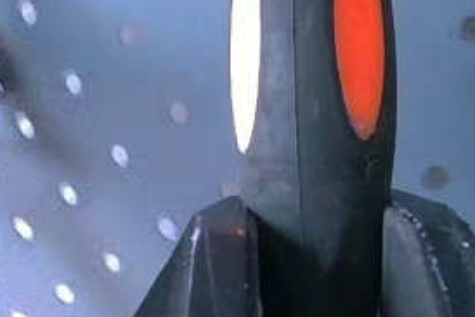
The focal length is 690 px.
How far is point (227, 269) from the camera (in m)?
0.08
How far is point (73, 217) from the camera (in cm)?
19.4
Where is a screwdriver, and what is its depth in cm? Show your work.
Pixel: (314, 66)
Edges: (247, 206), (387, 206)
Size in pixels = 387 − 247 = 140 px
Physical size ≈ 1.8 cm
Depth = focal length × physical size ÷ size in pixels = 690 × 1.8 ÷ 140 = 8.9 cm
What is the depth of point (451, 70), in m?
0.15
